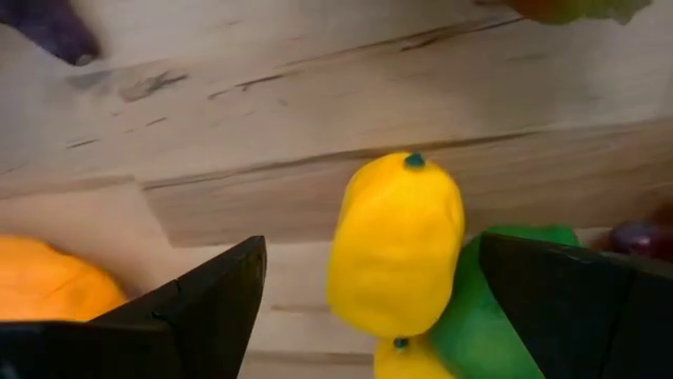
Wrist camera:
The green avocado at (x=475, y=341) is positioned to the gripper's right.
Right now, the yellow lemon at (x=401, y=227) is 0.014 m from the gripper tips.
